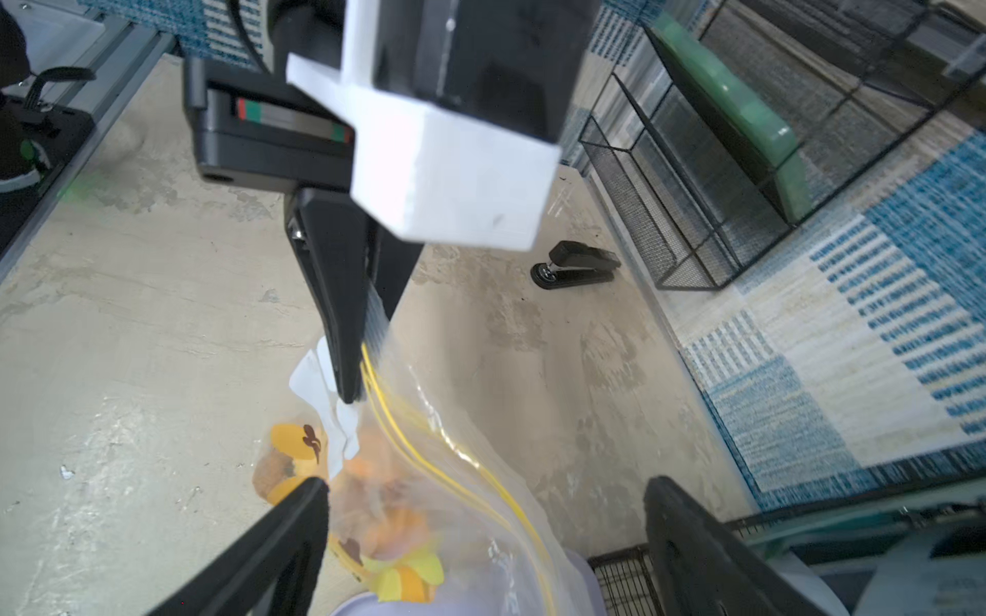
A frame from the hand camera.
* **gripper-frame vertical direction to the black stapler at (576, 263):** Down
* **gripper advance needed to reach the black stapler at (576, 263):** 15.7 in
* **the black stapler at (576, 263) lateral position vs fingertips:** Right by 4.7 in
